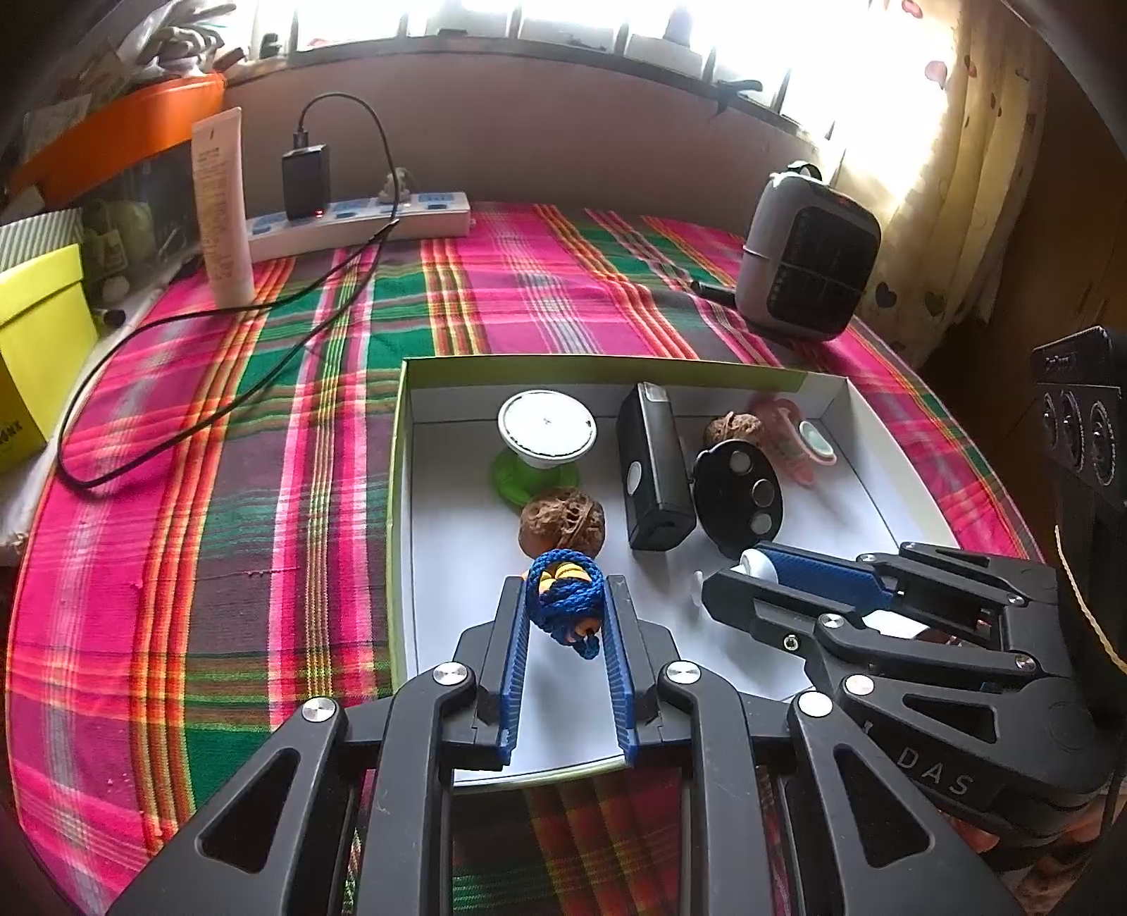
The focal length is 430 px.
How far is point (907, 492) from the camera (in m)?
0.177
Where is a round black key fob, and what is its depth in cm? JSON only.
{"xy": [737, 494], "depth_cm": 15.8}
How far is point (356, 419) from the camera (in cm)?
17.8
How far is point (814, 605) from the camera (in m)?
0.107
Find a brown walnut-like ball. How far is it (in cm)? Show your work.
Pixel: (561, 520)
Endpoints: (520, 523), (604, 523)
Span in pixels = 604 - 520 = 84 px
Physical span ≈ 2.8 cm
Distance = focal length * physical span / span in pixels = 430 * 2.8 / 84 = 14.3 cm
